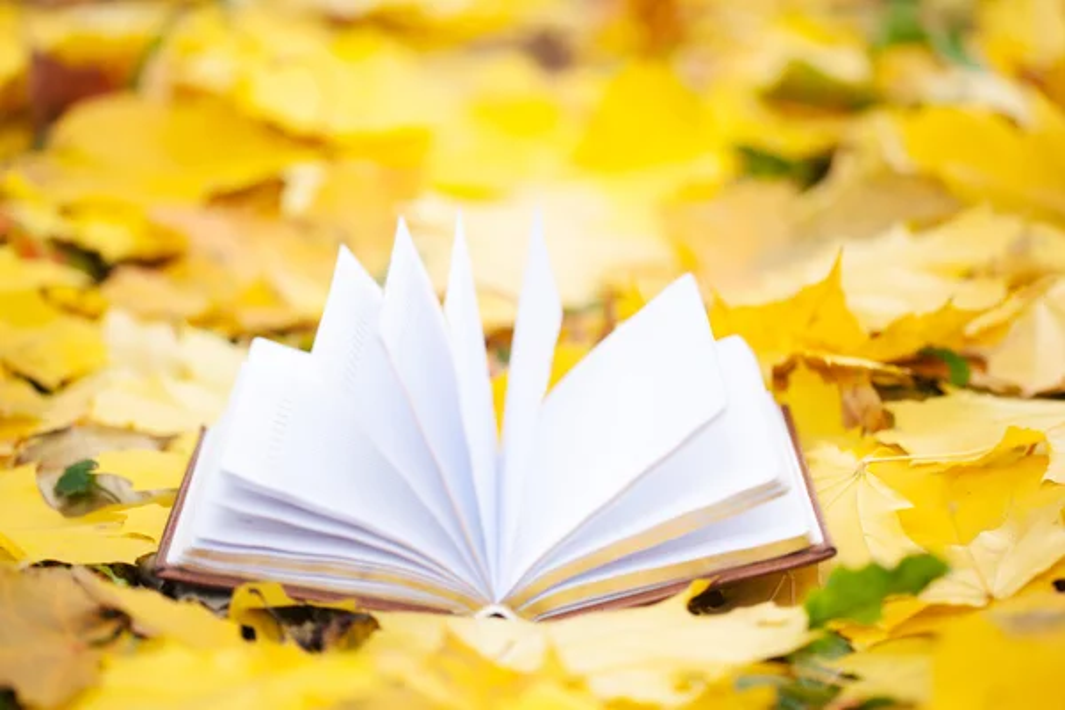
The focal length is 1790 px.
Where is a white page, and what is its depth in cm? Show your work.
Pixel: (526, 391)
Opposite edges: (497, 590), (540, 224)
Size in the image = √((540 − 497)² + (590 − 224)²) = 369 px
Real size ≈ 16.7 cm
Distance = focal length × real size ÷ size in the image = 1790 × 16.7 ÷ 369 = 81.0 cm
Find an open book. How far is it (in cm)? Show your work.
Pixel: (471, 490)
Opposite edges: (194, 458), (801, 458)
Size in the image = 801 − 194 = 607 px
Real size ≈ 26.8 cm
Distance = focal length × real size ÷ size in the image = 1790 × 26.8 ÷ 607 = 79.0 cm
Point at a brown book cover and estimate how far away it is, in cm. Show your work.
Pixel: (613, 604)
Opposite edges: (160, 567), (831, 551)
Size in the image = √((831 − 160)² + (567 − 551)²) = 671 px
Real size ≈ 29.1 cm
Distance = focal length × real size ÷ size in the image = 1790 × 29.1 ÷ 671 = 77.6 cm
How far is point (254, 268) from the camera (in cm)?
118.2
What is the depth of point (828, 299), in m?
0.94
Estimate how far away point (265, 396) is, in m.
0.82
